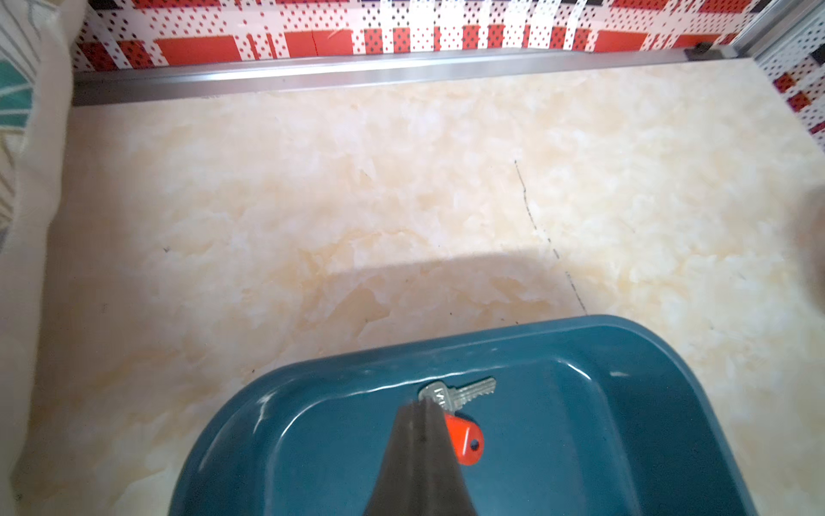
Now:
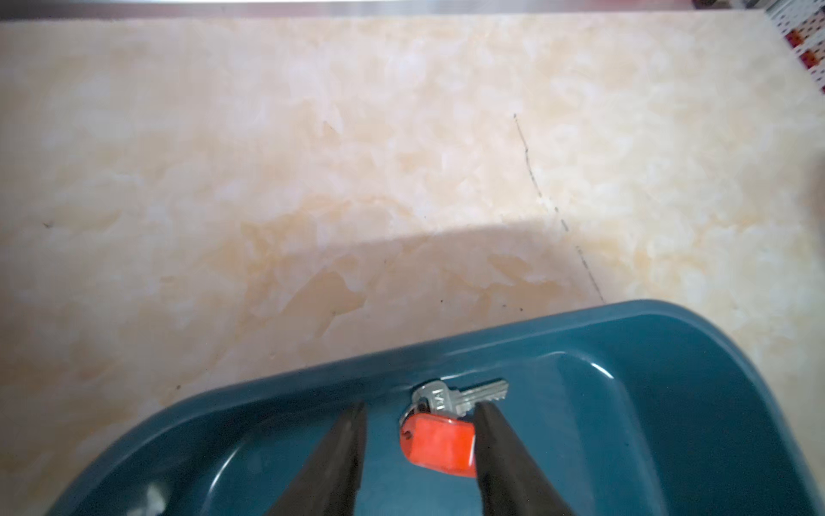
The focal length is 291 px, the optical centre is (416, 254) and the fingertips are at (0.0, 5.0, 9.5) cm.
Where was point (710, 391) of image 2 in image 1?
[661, 391]
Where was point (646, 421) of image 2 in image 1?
[619, 419]
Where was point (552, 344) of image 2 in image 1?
[539, 350]
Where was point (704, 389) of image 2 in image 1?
[656, 389]
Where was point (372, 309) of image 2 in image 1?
[395, 318]
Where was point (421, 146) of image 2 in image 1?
[437, 188]
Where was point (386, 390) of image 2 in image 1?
[403, 381]
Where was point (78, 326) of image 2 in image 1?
[186, 323]
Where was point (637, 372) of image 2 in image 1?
[610, 376]
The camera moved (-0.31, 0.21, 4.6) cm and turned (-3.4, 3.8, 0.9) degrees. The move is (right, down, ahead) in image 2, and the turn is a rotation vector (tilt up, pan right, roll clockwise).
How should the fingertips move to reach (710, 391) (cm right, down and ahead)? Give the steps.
Match in image 1: (661, 391)
Lens distortion: small
With the camera's turn undone = (661, 391) rotated by (3.4, -3.8, -0.9) degrees = (626, 361)
Disparity in x = 626 - 710 = -84 px
Pixels from centre = 626 - 416 = 210 px
Depth = (focal length · move right - pixels from centre · move ahead) / disparity = (291 · (-0.31) - 210 · 4.6) / (-84) = (-90.21 - 966) / (-84) = -1056.21 / (-84) = 12.6 cm
Right of the camera ≈ 12.8 cm
Down from the camera ≈ 5.6 cm
From the fingertips = (right, down, depth) - fingertips = (12.8, 5.6, 12.6) - (0.0, 5.0, 9.5) = (12.8, 0.6, 3.1) cm
Between the fingers? no
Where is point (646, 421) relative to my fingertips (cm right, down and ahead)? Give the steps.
Match in image 1: (619, 419)
Lens distortion: small
With the camera's turn undone = (619, 419) rotated by (3.4, -3.8, -0.9) degrees = (588, 388)
Disparity in x = 588 - 646 = -58 px
Pixels from centre = 588 - 416 = 172 px
Depth = (focal length · move right - pixels from centre · move ahead) / disparity = (291 · (-0.31) - 172 · 4.6) / (-58) = (-90.21 - 791.2) / (-58) = -881.41 / (-58) = 15.2 cm
Right of the camera ≈ 12.0 cm
Down from the camera ≈ 8.2 cm
From the fingertips = (right, down, depth) - fingertips = (12.0, 8.2, 15.2) - (0.0, 5.0, 9.5) = (12.0, 3.2, 5.7) cm
Between the fingers? no
